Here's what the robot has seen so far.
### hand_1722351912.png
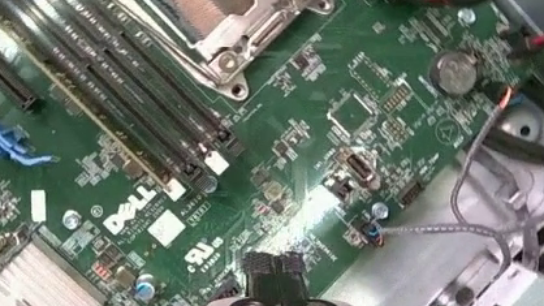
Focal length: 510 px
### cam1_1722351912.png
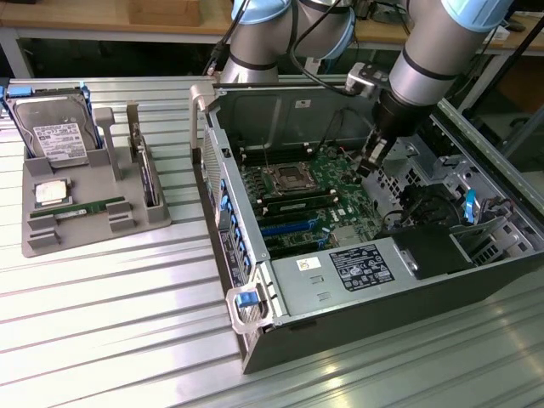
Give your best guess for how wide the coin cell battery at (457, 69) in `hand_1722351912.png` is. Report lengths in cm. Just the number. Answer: 2.3
